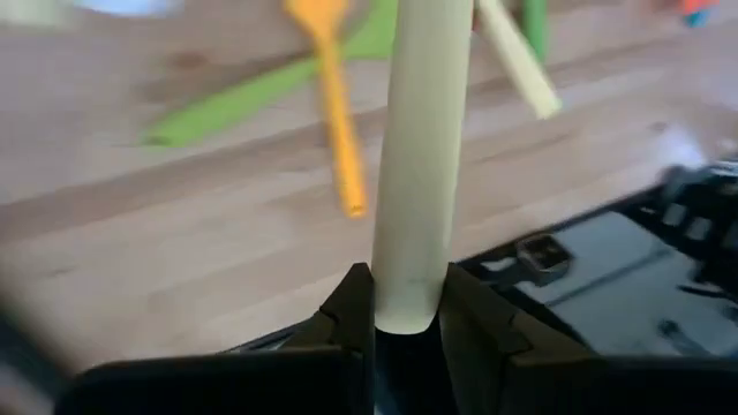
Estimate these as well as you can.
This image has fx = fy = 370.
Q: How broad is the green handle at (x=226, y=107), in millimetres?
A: 18mm
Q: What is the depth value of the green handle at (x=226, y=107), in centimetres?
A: 21.2cm
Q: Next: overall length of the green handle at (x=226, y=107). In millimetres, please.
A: 103mm
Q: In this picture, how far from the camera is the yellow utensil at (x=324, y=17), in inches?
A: 8.1in
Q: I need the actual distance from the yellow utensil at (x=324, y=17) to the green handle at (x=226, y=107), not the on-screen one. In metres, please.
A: 0.074m
